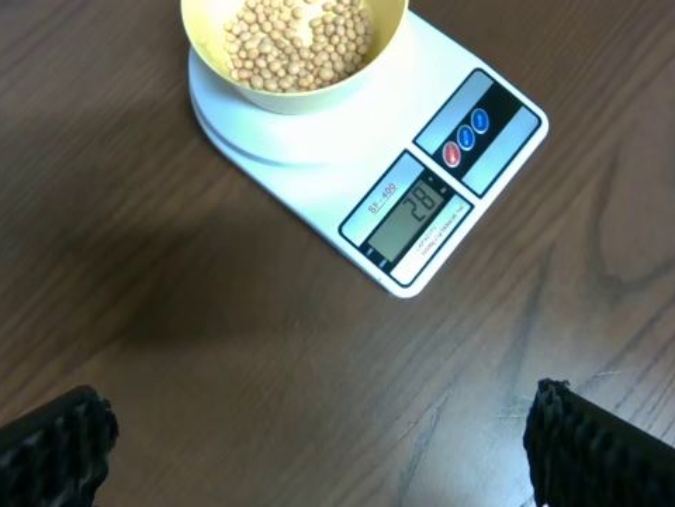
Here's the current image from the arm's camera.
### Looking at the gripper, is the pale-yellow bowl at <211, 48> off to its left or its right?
left

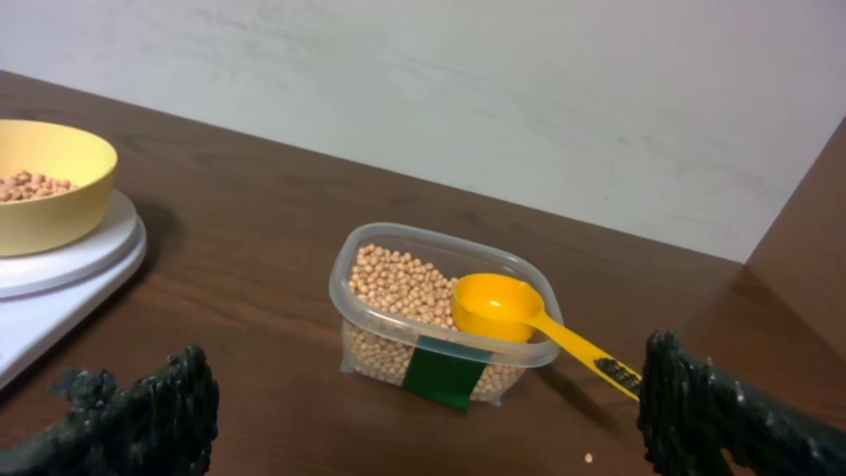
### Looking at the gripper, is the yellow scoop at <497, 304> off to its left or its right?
right

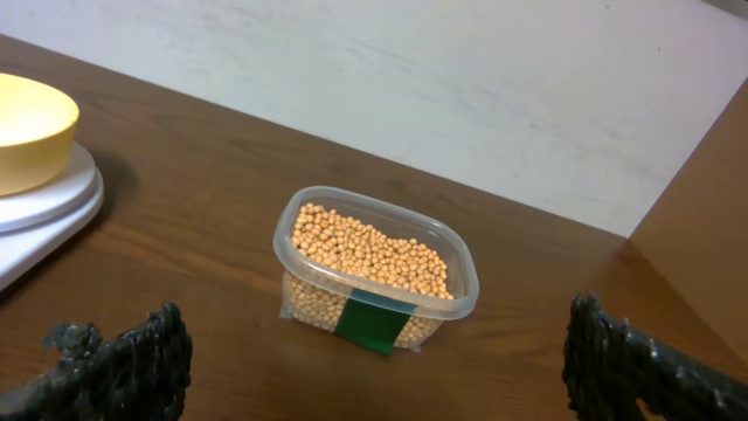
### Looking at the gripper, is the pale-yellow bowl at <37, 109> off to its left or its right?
left

